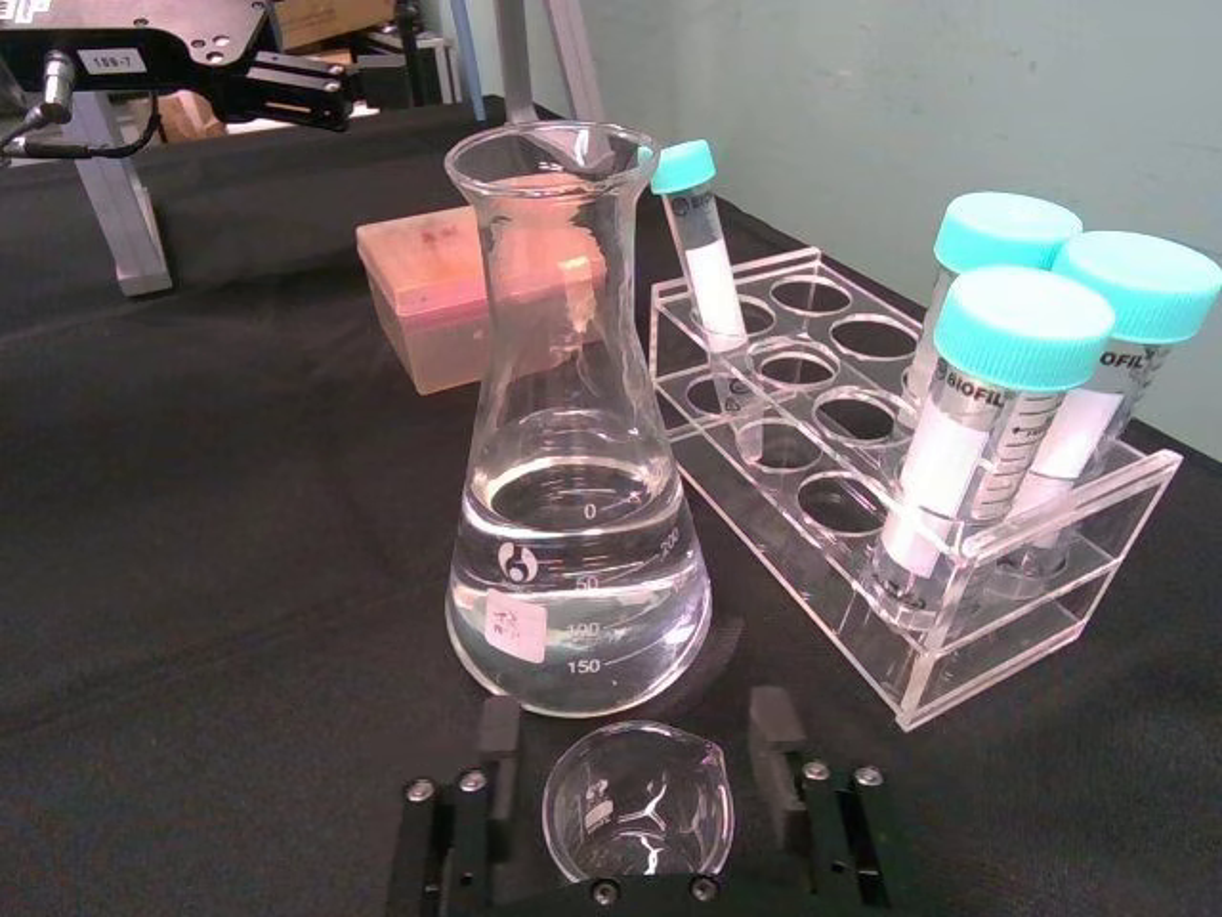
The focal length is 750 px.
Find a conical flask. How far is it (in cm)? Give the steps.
Pixel: (579, 581)
Edge pixels: (576, 123), (578, 715)
Size in the image = √((578 − 576)² + (715 − 123)²) = 592 px
True size ≈ 15.7 cm
Distance = focal length × true size ÷ size in the image = 750 × 15.7 ÷ 592 = 19.9 cm
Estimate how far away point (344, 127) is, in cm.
28.8
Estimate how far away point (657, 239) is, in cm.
48.4
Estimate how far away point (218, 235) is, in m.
0.50
